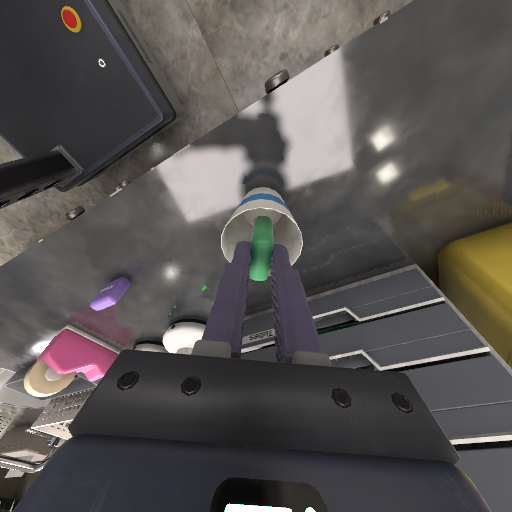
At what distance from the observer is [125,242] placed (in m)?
0.274

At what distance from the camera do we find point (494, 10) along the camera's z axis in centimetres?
14.8

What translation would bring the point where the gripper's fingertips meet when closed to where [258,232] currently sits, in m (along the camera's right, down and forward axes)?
(-0.002, -0.014, -0.012)

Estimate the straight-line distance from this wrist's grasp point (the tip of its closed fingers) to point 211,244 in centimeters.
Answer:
11.9

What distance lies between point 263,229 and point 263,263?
0.083 ft

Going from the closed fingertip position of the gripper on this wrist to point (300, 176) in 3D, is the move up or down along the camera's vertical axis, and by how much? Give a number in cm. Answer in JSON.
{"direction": "up", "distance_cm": 7.8}

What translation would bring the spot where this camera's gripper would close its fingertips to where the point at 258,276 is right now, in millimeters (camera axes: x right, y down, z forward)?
(-2, 18, -3)

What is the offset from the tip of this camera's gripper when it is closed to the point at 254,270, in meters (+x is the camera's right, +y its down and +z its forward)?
(-0.005, 0.014, -0.006)

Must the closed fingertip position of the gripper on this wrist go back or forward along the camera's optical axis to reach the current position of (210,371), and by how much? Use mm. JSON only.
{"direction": "back", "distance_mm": 112}

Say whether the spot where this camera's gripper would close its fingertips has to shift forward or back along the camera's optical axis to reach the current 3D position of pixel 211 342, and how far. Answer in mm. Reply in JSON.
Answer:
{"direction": "back", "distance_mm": 95}

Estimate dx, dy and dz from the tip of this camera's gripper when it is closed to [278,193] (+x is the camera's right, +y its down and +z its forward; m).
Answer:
(0.020, -0.064, 0.061)

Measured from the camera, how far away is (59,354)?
1.154 ft

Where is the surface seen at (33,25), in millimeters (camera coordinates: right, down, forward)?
(-602, -624, 582)

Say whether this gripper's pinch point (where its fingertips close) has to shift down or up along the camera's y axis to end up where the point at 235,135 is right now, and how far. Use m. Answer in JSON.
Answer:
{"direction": "up", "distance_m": 0.108}

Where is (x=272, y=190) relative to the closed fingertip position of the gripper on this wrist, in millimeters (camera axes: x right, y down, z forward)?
(13, -65, 53)

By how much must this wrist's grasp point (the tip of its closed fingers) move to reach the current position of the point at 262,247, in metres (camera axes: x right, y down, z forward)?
(0.001, -0.003, -0.019)

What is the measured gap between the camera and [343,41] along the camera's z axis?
29.99 inches

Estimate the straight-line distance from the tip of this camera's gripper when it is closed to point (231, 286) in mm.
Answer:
65
